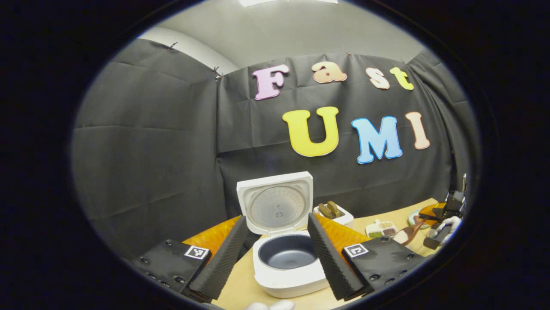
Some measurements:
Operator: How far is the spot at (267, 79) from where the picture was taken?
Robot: around 36.2 inches
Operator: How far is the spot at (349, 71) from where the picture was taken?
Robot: around 28.5 inches
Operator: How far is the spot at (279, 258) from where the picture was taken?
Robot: around 15.3 inches
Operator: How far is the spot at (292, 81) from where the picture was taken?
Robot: around 34.2 inches
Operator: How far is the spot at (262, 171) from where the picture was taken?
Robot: around 35.4 inches
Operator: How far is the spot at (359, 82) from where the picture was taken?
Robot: around 27.9 inches
